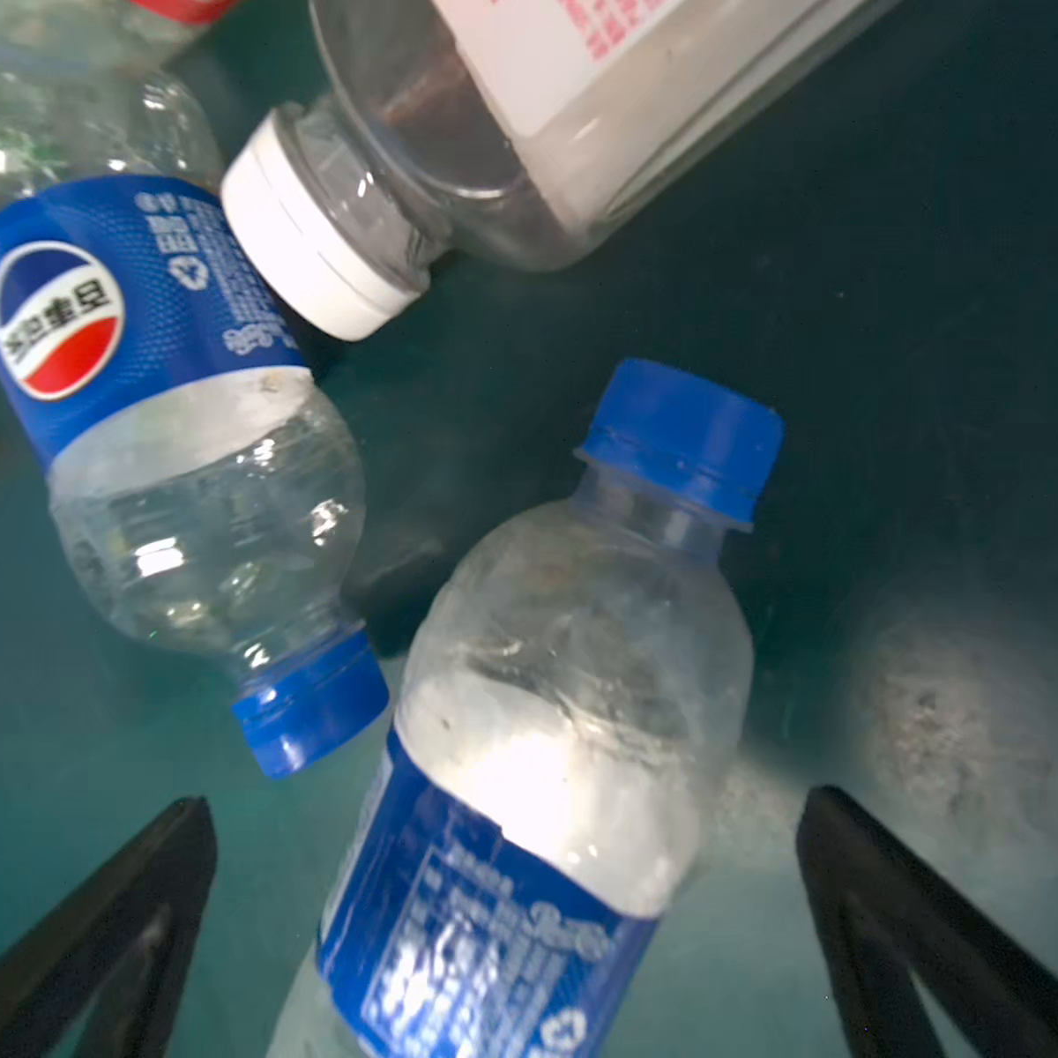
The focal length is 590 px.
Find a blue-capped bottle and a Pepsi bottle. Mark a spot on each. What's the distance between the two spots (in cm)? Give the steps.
Blue-capped bottle: pixel (554, 733), depth ≈ 8.3 cm
Pepsi bottle: pixel (148, 386), depth ≈ 10.8 cm
Gap across the image ≈ 8.7 cm
Depth gap = 10.8 - 8.3 = 2.5 cm
Total distance = √(gap across the image² + depth gap²) = √(8.7² + 2.5²) = 9.1 cm
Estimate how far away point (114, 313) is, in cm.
10.8
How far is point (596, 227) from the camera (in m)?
0.104
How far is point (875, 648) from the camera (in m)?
0.117
